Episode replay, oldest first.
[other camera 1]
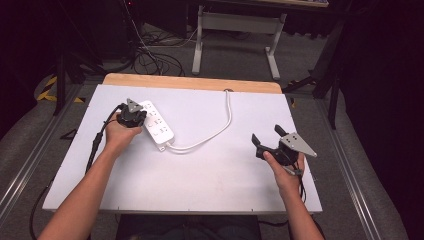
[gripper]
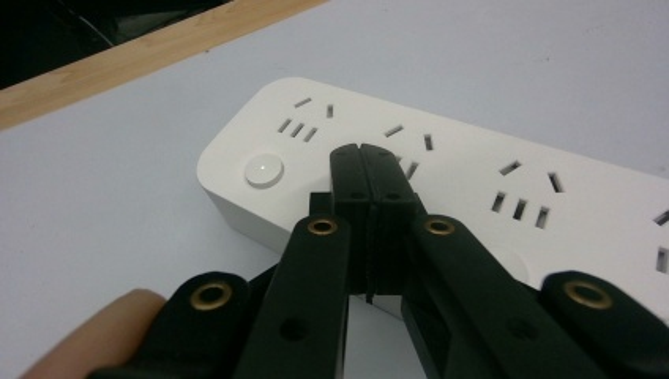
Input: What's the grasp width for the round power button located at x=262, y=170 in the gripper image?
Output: 0.015 metres.
